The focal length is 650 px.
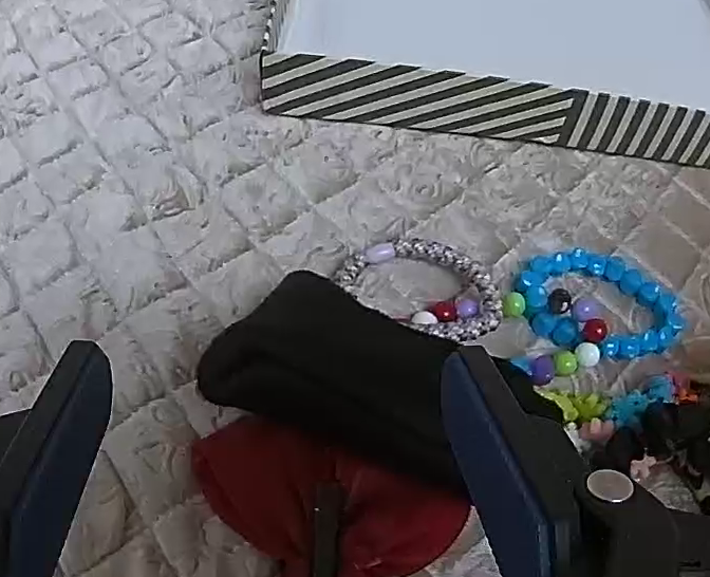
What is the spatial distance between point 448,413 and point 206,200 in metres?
0.186

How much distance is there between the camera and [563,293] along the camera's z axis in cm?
23.9

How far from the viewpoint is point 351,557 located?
0.175 metres

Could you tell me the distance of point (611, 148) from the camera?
30.7 centimetres

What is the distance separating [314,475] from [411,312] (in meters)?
0.079

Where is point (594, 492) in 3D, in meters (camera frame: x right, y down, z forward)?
(0.032, 0.028, 0.080)

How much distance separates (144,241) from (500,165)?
0.166 m

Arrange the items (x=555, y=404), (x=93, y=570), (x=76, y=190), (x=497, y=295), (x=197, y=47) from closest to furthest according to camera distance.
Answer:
(x=93, y=570), (x=555, y=404), (x=497, y=295), (x=76, y=190), (x=197, y=47)

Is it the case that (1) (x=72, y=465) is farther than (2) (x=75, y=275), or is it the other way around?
(2) (x=75, y=275)

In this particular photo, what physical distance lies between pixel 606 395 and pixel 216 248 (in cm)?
16.2

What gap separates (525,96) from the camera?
283 millimetres

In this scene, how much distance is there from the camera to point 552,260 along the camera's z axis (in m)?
0.260

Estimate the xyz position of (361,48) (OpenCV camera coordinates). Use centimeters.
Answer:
(0.6, -13.1, 34.1)

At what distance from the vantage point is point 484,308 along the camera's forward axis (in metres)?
0.237

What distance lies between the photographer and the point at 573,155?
0.308m

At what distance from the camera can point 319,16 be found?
14.11 inches

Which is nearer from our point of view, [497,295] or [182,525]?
[182,525]

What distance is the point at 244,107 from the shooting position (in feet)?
1.014

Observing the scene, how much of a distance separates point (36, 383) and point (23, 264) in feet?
0.189

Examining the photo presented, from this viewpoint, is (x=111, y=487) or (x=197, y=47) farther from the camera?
(x=197, y=47)

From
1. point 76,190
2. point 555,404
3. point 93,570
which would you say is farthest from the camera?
point 76,190

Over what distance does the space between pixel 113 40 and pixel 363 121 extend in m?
0.162

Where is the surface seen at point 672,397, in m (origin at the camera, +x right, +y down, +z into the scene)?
(0.117, 0.043, 0.219)
